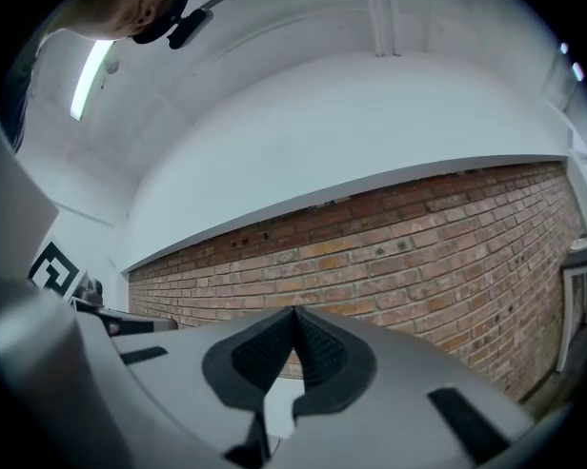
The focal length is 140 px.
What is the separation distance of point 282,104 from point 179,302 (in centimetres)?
147.3

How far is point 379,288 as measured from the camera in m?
0.445

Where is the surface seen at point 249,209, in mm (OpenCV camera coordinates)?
(-178, -100, 562)

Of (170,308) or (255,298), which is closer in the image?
(255,298)

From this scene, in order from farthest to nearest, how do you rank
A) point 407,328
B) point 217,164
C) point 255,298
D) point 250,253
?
point 217,164 → point 250,253 → point 255,298 → point 407,328

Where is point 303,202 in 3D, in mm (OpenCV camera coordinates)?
(38, -124, 542)

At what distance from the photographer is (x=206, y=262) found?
775 millimetres

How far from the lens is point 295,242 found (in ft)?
1.993

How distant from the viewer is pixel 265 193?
55.5 cm

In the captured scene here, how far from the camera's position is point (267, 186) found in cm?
56.1

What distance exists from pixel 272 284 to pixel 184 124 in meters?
2.263

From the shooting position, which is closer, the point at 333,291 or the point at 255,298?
the point at 333,291

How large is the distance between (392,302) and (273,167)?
0.692 metres

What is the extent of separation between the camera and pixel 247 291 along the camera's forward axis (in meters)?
0.623

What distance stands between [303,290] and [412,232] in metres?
0.474

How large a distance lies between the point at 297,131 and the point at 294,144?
8.6 cm

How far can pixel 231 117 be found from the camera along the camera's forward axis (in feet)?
3.087

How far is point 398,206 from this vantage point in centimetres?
49.4

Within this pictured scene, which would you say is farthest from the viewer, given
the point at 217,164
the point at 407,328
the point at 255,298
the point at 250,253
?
the point at 217,164

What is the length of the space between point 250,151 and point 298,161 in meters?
0.313

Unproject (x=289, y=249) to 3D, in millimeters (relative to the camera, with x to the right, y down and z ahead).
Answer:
(-18, 65, 609)

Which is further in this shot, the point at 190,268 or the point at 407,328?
the point at 190,268

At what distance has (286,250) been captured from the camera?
612mm
